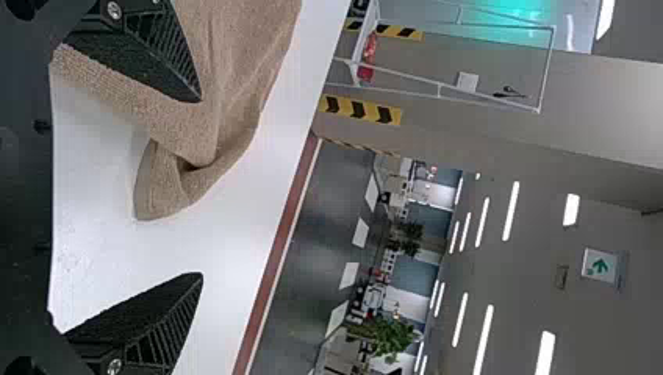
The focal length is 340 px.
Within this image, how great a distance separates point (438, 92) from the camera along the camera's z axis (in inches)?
82.93

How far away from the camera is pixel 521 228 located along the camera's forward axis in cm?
542.2

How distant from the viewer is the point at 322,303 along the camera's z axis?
213.87 inches

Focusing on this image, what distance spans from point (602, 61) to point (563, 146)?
63.1 cm

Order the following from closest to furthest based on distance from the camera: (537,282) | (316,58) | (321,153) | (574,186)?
(316,58)
(574,186)
(321,153)
(537,282)

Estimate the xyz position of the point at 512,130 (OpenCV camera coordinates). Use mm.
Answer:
(1108, -351, 2133)

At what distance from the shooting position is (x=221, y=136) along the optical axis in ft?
1.34

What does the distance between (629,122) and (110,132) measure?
2624 mm

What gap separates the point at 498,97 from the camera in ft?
7.13

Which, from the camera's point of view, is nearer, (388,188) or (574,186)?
(574,186)

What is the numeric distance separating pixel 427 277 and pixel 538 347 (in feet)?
32.69

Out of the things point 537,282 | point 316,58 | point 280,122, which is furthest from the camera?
point 537,282

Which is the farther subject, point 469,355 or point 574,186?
point 469,355

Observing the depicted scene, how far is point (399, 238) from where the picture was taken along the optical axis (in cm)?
1368.5

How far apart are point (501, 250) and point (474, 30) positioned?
503.5cm

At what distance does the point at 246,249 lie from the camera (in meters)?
0.56

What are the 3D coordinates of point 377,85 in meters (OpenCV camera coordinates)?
(0.285, -0.704, 2.364)

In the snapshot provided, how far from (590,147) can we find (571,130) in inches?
5.70

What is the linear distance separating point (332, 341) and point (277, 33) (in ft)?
24.32

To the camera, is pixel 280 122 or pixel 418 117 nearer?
pixel 280 122

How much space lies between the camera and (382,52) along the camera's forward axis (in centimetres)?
244.7

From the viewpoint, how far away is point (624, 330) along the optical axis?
8.227ft

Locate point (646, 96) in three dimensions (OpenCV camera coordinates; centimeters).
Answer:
(186.9, -54.3, 203.2)
